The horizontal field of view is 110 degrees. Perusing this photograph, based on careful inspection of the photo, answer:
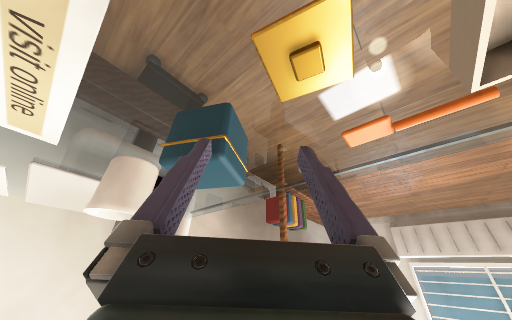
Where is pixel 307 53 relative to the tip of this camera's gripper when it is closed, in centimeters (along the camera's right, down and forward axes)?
(4.8, -9.0, -0.1)

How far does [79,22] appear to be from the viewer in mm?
166

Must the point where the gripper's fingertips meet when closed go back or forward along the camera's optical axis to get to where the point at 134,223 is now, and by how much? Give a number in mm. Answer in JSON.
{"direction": "back", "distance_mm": 97}

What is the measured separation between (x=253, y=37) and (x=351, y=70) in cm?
10.7

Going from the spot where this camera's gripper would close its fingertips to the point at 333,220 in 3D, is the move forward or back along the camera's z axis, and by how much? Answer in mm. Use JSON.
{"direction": "back", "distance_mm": 75}

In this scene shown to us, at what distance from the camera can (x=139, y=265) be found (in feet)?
0.17

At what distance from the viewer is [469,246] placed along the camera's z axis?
2.47 meters

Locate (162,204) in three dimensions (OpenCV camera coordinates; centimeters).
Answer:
(-4.4, 2.1, 8.5)

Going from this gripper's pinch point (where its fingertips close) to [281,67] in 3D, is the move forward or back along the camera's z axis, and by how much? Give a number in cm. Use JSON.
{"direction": "forward", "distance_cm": 2.2}

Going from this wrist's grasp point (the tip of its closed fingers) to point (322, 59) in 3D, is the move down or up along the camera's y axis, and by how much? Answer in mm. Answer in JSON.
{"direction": "up", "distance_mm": 87}

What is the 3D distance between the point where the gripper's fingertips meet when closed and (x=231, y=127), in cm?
7.4

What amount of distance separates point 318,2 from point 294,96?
0.09m

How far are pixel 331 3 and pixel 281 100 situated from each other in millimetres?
101

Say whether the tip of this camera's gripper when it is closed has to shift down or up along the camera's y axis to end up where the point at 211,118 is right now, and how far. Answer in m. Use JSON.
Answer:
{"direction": "up", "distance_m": 0.043}

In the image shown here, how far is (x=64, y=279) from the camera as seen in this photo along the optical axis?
2.864 feet

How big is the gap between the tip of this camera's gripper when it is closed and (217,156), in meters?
0.05

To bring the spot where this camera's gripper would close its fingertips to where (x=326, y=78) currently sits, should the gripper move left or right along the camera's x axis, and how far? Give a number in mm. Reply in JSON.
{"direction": "right", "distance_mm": 78}

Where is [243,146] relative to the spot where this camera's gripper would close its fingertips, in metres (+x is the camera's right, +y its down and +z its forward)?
(-0.018, -0.011, 0.100)

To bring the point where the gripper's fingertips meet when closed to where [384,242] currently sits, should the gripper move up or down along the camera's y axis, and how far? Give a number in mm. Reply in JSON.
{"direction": "down", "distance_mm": 43}

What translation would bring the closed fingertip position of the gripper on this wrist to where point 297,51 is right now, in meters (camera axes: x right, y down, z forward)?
(0.040, -0.094, 0.003)
